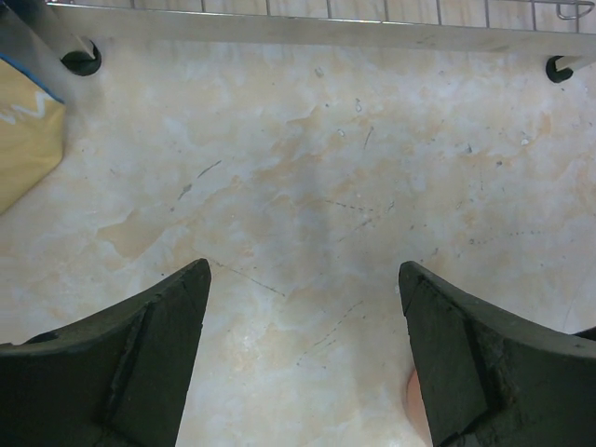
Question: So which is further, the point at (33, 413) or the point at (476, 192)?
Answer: The point at (476, 192).

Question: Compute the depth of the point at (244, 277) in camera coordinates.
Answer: Around 10.2 in.

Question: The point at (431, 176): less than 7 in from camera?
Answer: No.

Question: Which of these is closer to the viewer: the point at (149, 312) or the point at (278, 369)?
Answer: The point at (149, 312).

